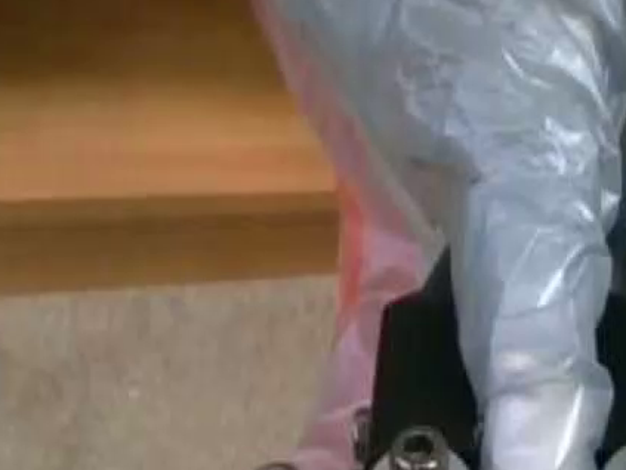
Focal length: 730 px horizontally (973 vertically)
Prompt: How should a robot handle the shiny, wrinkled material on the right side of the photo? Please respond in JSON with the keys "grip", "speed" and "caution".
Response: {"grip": "gentle but secure, gathering a fold of the material", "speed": "slow", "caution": "avoid tearing the thin material or catching it on the gripper hardware"}

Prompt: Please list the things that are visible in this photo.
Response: The photo shows crinkled translucent plastic, a pink and orange strip of material, a wooden surface with a straight edge, a beige speckled surface, and dark gripper parts with metal fasteners.

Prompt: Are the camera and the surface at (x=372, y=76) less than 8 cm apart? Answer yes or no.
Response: no

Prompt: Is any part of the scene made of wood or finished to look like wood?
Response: Yes, there is a brown surface with a wood-like appearance at the upper left.

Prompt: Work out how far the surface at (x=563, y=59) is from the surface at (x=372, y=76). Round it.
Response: approximately 3 cm

